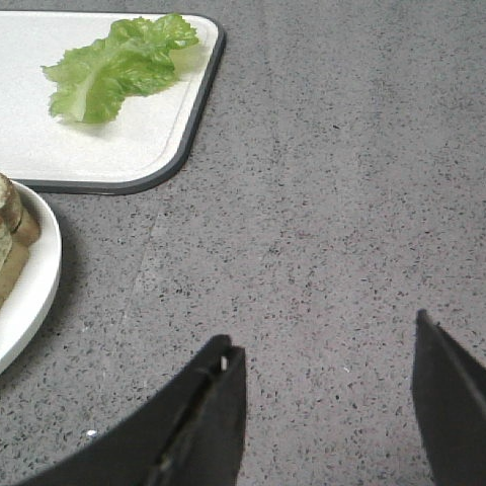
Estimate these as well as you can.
Keeping the bread @ (17, 228) visible while masking the lettuce @ (130, 63), from which side of the image should a card slide in: right or left? Return JSON. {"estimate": "right"}
Suppose the lettuce @ (130, 63) was accidentally set down in the bread @ (17, 228)'s spot. To return it, should it go left or right in this view? Return JSON. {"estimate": "right"}
